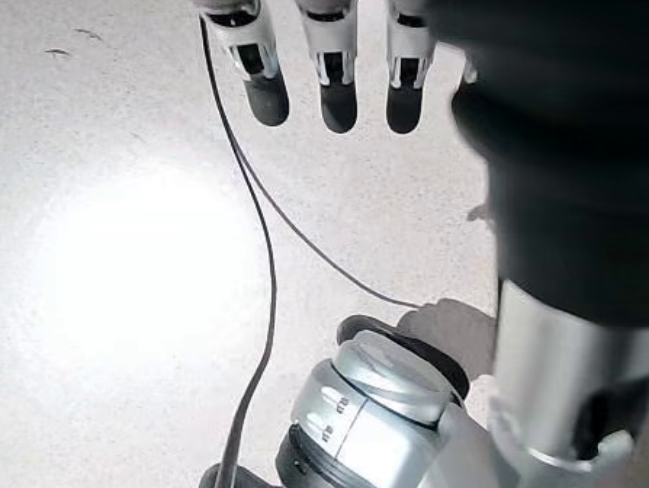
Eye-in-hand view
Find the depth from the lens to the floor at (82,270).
66.7 cm or so.
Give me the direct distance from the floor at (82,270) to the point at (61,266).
3.0 cm or so.
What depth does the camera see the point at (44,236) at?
About 67.8 cm.
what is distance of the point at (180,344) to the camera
64.3 cm, roughly.
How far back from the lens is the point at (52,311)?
66.6 cm.
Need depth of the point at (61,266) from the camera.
The camera is 67.1 cm from the point at (61,266).
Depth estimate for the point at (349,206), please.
Estimated at 65.0 cm.
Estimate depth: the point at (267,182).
That's 66.3 cm.
